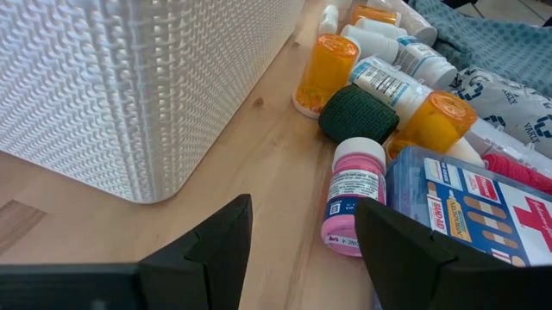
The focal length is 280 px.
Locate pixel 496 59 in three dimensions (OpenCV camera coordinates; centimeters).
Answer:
(37.1, -16.7, 47.0)

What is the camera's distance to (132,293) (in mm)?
35

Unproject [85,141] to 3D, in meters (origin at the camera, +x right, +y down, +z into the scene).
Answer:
(-0.089, -0.007, 0.127)

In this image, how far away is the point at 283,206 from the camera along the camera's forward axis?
0.181 metres

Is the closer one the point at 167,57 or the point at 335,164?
the point at 167,57

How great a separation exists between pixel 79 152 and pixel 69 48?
64 millimetres

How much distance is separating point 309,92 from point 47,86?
0.197 meters

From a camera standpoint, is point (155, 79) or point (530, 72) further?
point (530, 72)

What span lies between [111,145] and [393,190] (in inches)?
6.71

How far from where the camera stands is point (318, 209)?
0.185m

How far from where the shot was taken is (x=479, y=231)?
164 millimetres

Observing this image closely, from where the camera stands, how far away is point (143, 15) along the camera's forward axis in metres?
0.085

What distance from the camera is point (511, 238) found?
0.540 ft

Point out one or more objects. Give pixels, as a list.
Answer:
- pink bottle (354, 202)

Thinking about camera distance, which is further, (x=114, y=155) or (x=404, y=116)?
(x=404, y=116)

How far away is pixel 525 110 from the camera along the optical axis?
0.322 metres

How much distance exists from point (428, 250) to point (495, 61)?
554mm

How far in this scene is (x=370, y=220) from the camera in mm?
90
